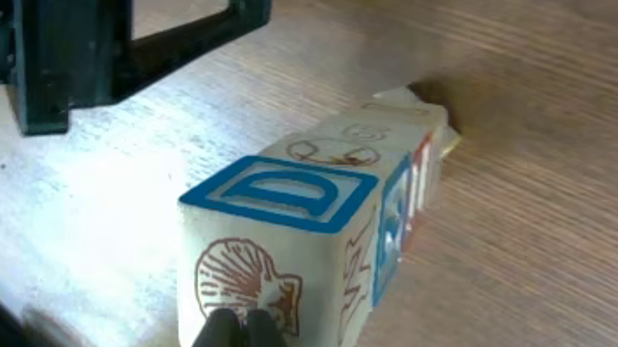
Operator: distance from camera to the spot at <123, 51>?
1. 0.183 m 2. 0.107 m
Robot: 1.
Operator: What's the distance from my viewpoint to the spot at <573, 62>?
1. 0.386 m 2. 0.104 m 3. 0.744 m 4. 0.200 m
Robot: 4.
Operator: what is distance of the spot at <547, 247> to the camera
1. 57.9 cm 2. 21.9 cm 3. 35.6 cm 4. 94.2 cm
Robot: 2.
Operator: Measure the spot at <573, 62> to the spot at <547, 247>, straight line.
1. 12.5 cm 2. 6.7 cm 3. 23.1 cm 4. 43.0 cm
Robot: 2.
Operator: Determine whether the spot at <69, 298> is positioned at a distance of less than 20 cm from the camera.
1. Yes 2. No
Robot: 2.
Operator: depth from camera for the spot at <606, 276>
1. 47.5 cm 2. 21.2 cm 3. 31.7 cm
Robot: 2.
